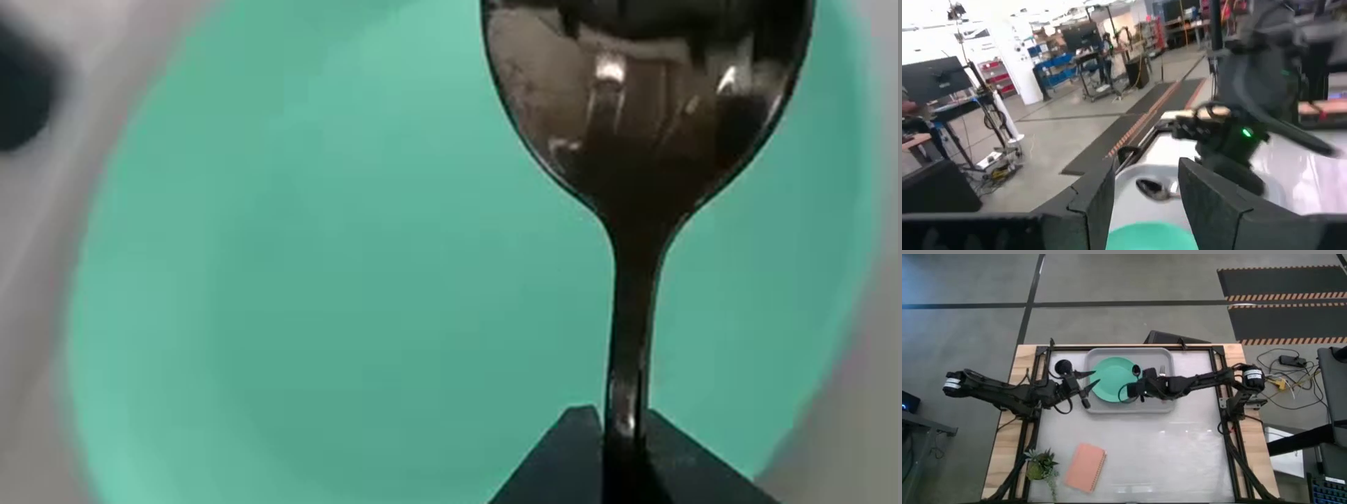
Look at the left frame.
Estimate how far from the lens the black spoon @ column 647, row 27 is.
1) 0.03 metres
2) 0.16 metres
3) 0.09 metres
4) 0.05 metres
3
Estimate how far from the lens the plate @ column 363, row 299 is.
1) 0.49 metres
2) 0.11 metres
3) 0.24 metres
3
Estimate how far from the lens pixel column 319, row 493 is.
1) 0.40 metres
2) 0.06 metres
3) 0.22 metres
4) 0.12 metres
3
Estimate how far from the lens pixel column 502, row 179 is.
1) 0.14 metres
2) 0.08 metres
3) 0.23 metres
3
Estimate how far from the lens pixel column 575, row 500 is.
1) 0.03 metres
2) 0.16 metres
3) 0.07 metres
3
Estimate how far from the lens pixel column 211, row 393 is.
1) 0.25 metres
2) 0.16 metres
1
